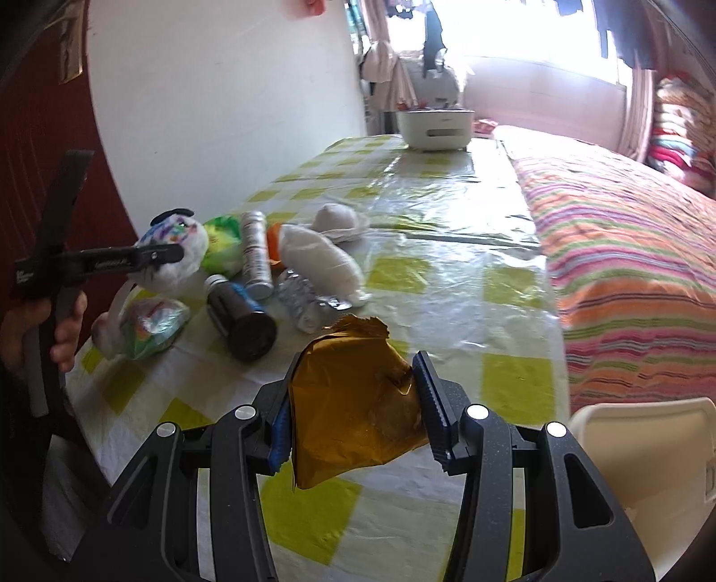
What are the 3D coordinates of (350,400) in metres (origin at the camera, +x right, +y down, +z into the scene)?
(-0.004, 0.040, 0.098)

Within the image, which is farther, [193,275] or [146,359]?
[193,275]

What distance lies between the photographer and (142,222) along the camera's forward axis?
0.473m

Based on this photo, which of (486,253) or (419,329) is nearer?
(419,329)

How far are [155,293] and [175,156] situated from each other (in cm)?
52.0

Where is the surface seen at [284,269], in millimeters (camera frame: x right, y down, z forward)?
(-79, -25, 282)

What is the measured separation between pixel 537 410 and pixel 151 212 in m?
0.750

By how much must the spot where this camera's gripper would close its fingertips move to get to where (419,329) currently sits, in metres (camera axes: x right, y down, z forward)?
(0.045, -0.009, 0.081)

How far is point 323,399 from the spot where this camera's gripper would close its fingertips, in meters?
0.037

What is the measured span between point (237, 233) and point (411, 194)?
274 mm

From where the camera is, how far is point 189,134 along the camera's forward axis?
523 mm

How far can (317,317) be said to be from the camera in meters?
0.221

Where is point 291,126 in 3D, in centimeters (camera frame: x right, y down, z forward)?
(-26.2, -63.7, 89.3)

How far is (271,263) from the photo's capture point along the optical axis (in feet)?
0.905

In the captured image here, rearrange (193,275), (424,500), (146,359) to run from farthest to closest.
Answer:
(193,275)
(146,359)
(424,500)

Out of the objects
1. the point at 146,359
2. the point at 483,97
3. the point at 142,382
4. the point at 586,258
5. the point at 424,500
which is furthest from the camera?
the point at 483,97

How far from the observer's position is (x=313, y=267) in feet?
0.728

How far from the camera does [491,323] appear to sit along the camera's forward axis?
0.202 m

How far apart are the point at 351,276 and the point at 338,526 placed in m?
0.184

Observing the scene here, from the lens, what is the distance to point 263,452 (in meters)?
0.062

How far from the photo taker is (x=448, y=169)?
512 millimetres

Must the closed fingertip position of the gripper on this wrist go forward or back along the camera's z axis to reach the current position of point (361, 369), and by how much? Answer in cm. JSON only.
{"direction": "back", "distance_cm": 2.7}

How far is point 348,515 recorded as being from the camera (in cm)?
11.2

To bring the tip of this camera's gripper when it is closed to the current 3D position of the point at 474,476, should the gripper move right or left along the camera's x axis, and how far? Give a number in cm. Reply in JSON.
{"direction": "right", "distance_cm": 2.6}

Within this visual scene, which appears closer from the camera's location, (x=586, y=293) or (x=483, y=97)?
(x=586, y=293)

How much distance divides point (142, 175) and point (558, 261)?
805 mm
